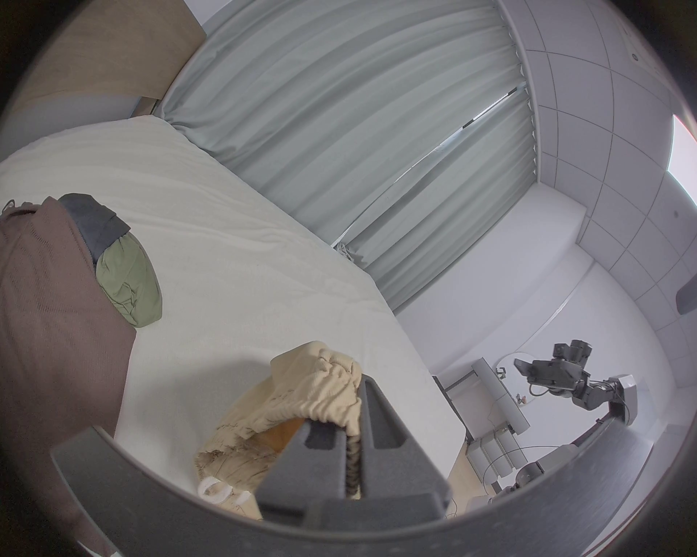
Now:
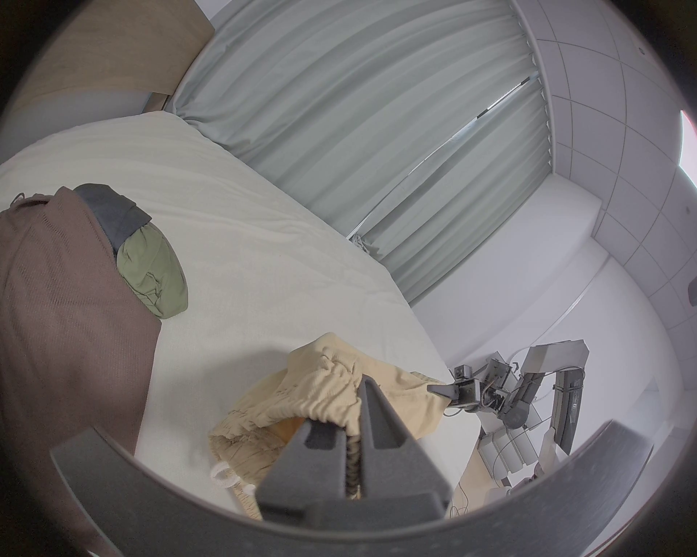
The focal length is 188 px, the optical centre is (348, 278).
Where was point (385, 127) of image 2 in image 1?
[371, 136]
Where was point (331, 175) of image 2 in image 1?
[315, 183]
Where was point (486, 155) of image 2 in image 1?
[470, 165]
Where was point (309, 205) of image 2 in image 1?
[293, 212]
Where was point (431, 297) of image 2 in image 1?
[416, 304]
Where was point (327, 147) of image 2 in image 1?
[312, 155]
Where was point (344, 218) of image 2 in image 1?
[328, 226]
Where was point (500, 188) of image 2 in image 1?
[485, 197]
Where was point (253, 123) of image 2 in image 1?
[240, 129]
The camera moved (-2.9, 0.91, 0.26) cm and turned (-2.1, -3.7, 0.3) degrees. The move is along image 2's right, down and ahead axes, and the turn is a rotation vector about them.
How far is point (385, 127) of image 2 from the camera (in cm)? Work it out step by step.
Same point in image 1: (371, 136)
Lens distortion: too large to triangulate
Estimated depth ~ 93.2 cm
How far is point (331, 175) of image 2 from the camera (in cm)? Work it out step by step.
Same point in image 1: (315, 183)
Lens distortion: too large to triangulate
Estimated depth ~ 108.2 cm
